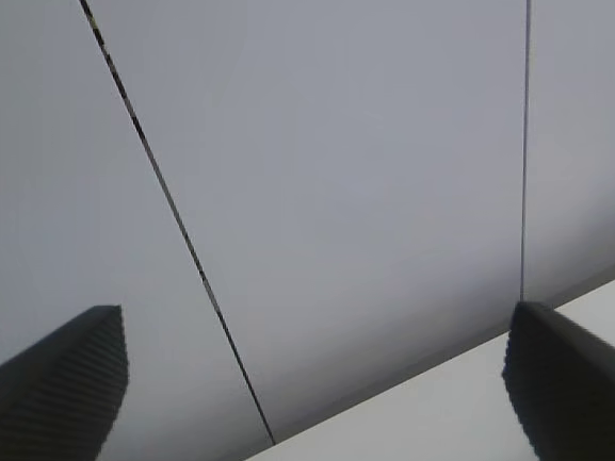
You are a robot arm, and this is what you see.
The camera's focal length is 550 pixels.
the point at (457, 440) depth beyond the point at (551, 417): 49 cm
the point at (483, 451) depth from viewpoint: 58 cm
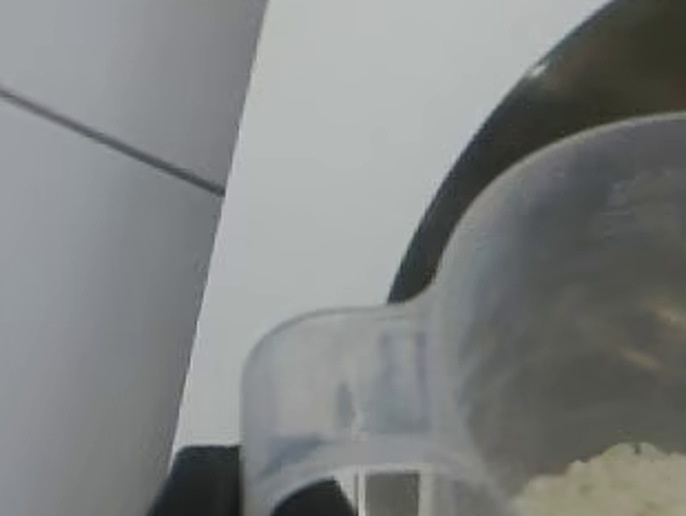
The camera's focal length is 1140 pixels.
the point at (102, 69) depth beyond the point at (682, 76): 28 cm
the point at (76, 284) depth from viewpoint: 56 cm
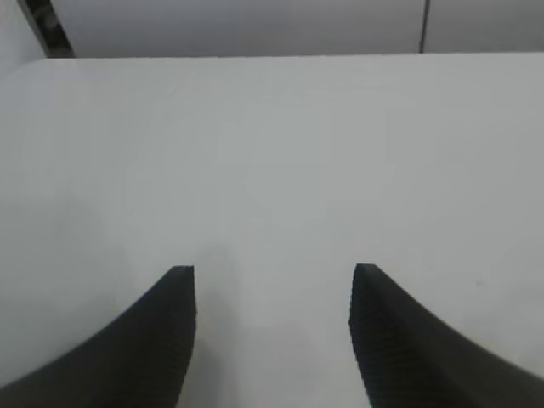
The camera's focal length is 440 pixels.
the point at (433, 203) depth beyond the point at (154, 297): 18 cm
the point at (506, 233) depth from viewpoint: 25 cm
